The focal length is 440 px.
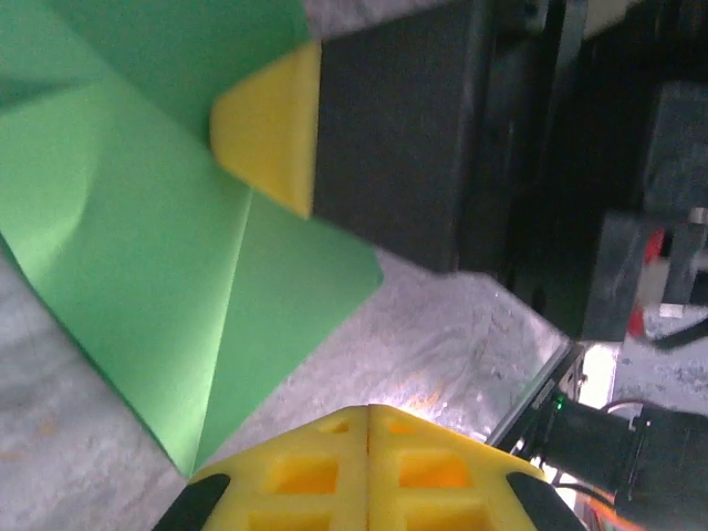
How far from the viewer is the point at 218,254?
0.12m

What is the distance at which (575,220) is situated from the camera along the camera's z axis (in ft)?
0.26

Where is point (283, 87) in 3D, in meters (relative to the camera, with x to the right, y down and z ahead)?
(-0.016, -0.037, 0.090)

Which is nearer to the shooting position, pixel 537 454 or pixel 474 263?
pixel 474 263

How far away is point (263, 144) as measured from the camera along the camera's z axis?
9.7cm

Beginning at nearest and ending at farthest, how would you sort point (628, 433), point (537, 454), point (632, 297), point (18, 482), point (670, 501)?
1. point (632, 297)
2. point (18, 482)
3. point (670, 501)
4. point (628, 433)
5. point (537, 454)

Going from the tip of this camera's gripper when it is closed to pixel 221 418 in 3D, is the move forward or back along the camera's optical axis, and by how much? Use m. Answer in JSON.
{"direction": "forward", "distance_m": 0.041}

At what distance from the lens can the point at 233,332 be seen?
13.1 centimetres

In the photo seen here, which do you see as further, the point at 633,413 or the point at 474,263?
the point at 633,413

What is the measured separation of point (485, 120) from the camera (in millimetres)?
96

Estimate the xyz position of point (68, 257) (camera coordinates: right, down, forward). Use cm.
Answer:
(-6.4, -0.2, 9.5)

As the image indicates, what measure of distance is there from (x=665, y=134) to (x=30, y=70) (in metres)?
0.12

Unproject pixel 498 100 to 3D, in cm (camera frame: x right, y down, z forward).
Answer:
(3.1, -3.7, 9.6)

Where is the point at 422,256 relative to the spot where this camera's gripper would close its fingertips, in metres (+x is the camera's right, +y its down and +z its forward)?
(0.012, -0.037, 0.001)

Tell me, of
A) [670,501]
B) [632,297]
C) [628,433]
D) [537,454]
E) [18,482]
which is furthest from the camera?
[537,454]

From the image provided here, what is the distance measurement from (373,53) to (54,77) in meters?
0.07

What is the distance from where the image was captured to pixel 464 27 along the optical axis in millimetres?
82

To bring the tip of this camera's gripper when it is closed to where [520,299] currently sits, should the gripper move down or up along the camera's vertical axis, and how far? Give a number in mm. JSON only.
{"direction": "up", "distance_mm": 27}

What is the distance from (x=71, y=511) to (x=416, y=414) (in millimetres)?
157

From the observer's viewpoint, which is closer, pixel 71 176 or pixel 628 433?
pixel 71 176

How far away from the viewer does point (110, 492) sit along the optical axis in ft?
0.36

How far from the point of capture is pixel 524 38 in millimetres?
91

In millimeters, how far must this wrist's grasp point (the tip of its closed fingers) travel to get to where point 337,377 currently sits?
80

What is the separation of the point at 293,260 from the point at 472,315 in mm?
143

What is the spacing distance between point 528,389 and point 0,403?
34.9cm

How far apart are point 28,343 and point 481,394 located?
25.4cm

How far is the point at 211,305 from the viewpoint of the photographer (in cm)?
12.4
